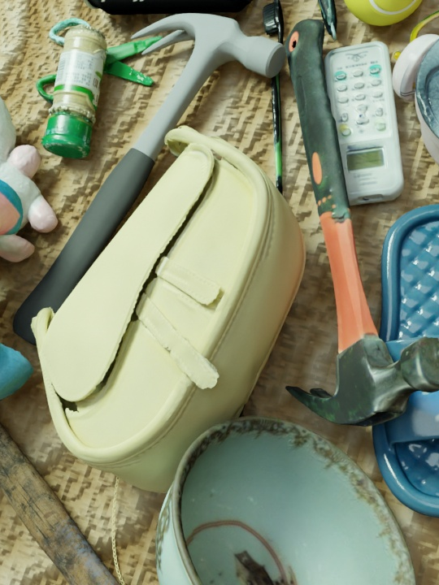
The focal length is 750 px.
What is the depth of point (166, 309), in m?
0.468
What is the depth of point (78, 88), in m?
0.624
